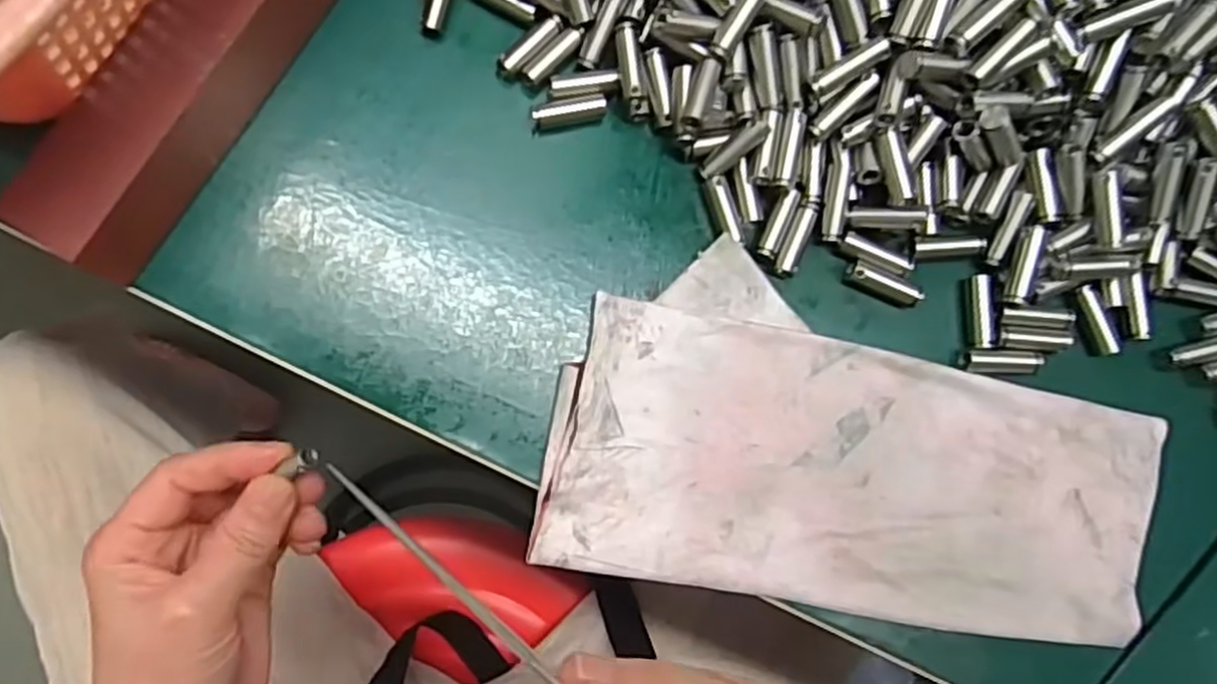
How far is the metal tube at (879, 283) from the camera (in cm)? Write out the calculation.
Opposite edges: (845, 275), (922, 299)
Real size ≈ 2.7 cm
Apparent size = √((922 - 845)² + (299 - 275)²) = 81 px
Focal length ≈ 780 px
Distance = focal length · real size / apparent size = 780 · 2.7 / 81 = 26.0 cm
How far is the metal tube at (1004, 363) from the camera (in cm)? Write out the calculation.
Opposite edges: (963, 357), (1045, 366)
Real size ≈ 2.7 cm
Apparent size = √((1045 - 963)² + (366 - 357)²) = 82 px
Distance = focal length · real size / apparent size = 780 · 2.7 / 82 = 25.7 cm
